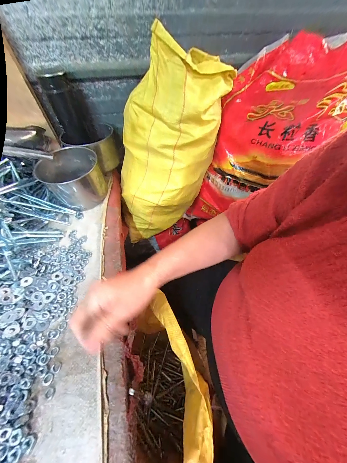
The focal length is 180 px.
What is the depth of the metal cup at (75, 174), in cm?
44.5
